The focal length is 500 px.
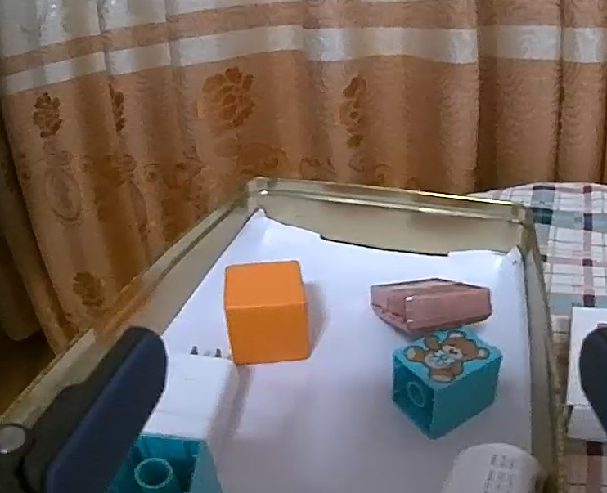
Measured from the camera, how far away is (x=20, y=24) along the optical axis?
27.99 inches

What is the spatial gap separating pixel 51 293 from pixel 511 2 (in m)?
1.050

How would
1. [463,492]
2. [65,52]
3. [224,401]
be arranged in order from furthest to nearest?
[65,52]
[224,401]
[463,492]

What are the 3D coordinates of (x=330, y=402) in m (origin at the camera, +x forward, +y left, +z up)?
(0.231, -0.011, -0.075)

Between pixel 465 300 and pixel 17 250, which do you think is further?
pixel 17 250

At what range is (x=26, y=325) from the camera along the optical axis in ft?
3.869

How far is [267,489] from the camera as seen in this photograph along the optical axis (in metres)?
0.190

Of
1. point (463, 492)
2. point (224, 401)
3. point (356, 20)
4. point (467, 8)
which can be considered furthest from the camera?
point (356, 20)

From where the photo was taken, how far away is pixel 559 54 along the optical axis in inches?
16.10

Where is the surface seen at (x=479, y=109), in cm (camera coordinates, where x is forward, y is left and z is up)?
(48.4, -18.2, 14.1)

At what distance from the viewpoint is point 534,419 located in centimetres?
19.7

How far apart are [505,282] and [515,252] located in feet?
0.084

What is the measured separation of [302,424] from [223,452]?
38 millimetres

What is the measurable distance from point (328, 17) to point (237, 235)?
261 mm

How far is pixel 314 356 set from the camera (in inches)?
10.24

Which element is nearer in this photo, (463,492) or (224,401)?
(463,492)

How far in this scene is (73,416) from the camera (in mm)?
77

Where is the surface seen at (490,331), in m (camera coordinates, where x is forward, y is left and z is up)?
(0.263, -0.102, -0.049)

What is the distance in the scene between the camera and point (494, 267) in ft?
1.035

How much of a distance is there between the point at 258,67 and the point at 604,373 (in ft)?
1.972

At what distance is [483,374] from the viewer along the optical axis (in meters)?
0.203

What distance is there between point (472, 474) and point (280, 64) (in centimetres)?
56.9

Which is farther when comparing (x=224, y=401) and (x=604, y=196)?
(x=604, y=196)
